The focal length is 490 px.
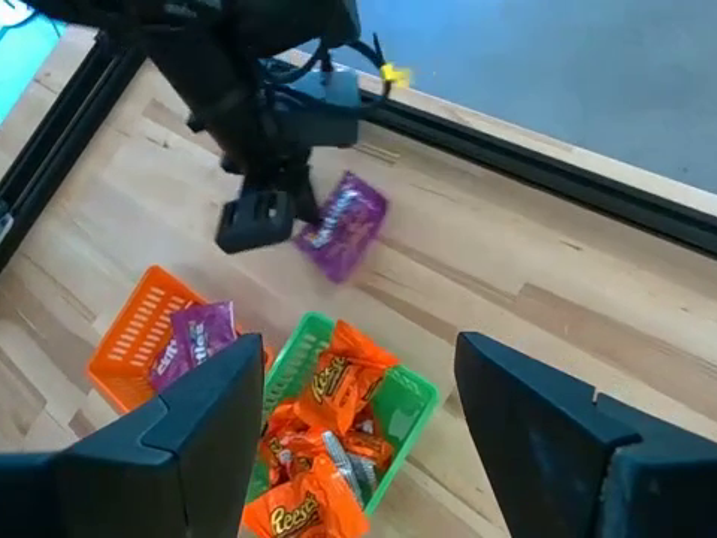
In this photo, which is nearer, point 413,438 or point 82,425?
point 413,438

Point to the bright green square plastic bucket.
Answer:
(411, 402)

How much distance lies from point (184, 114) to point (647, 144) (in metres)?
1.158

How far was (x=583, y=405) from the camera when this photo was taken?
7.3cm

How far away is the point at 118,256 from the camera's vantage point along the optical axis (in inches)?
19.92

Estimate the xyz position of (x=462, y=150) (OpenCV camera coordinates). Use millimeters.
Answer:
(86, -99, 413)

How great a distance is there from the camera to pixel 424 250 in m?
0.406

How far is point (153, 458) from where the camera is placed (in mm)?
55

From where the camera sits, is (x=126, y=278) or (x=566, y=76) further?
(x=566, y=76)

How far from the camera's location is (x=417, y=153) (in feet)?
1.422

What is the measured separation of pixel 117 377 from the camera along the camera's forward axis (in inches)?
16.51

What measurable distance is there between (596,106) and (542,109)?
130 millimetres

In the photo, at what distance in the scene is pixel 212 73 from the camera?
0.967 ft

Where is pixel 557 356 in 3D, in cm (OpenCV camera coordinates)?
(14.1, 6.2, 35.4)

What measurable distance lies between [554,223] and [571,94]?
1131 mm

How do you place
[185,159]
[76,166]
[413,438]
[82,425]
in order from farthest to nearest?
[76,166], [185,159], [82,425], [413,438]

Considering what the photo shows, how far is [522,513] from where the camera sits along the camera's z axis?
0.268ft

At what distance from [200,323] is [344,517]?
18.3cm
